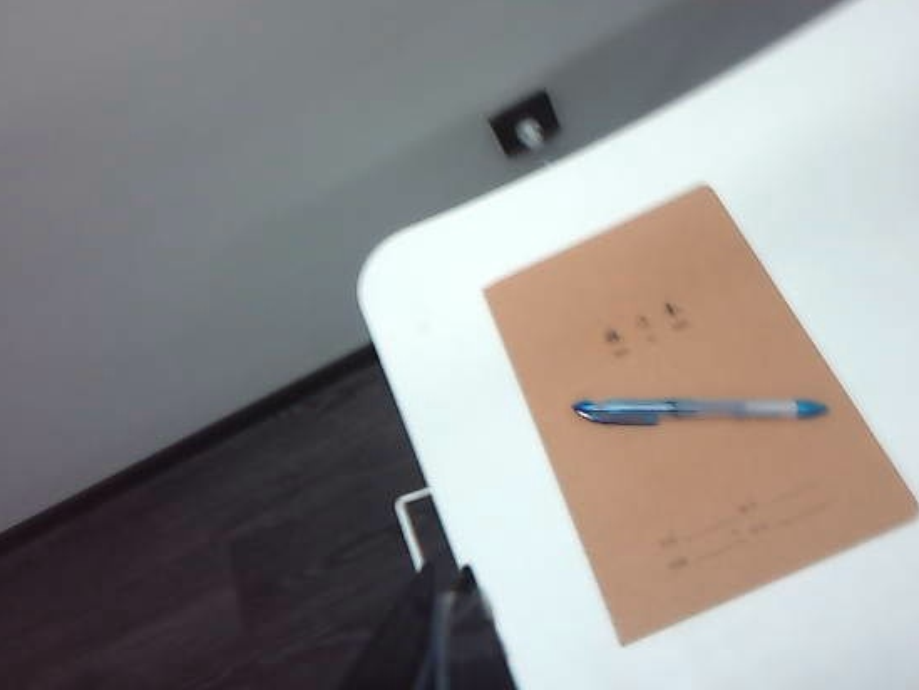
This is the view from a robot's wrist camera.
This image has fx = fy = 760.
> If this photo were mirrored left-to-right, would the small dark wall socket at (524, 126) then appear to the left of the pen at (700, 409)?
no
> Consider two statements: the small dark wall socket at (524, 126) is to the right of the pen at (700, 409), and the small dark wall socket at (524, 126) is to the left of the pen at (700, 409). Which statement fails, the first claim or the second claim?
the first claim
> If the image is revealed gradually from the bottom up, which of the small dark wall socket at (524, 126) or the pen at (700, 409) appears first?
the pen
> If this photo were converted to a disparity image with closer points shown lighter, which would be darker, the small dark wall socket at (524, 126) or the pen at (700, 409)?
the small dark wall socket
